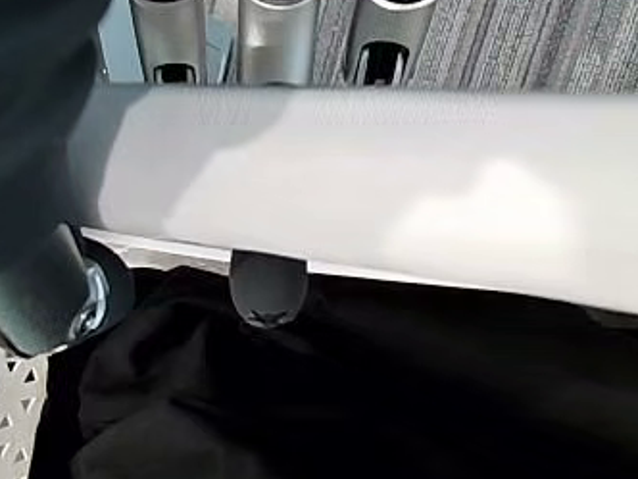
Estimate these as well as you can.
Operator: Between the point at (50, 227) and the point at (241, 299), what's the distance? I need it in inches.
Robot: 1.7 in
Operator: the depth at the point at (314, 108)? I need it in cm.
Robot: 8.3 cm
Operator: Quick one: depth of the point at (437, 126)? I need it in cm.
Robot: 8.1 cm
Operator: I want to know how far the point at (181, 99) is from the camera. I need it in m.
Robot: 0.086 m
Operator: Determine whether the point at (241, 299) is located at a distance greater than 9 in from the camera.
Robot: no
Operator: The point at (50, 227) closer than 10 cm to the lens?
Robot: yes
